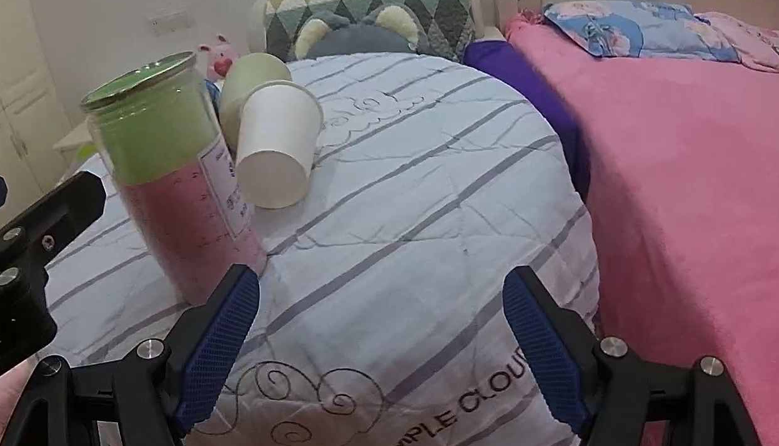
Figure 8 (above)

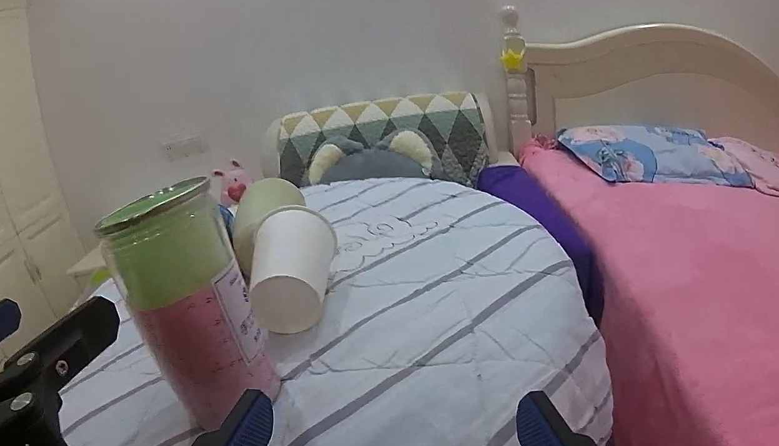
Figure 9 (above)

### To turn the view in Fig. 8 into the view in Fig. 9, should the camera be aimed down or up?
Up

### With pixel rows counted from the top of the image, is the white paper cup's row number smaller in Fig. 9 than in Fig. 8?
No

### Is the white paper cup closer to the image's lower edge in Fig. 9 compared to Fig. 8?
Yes

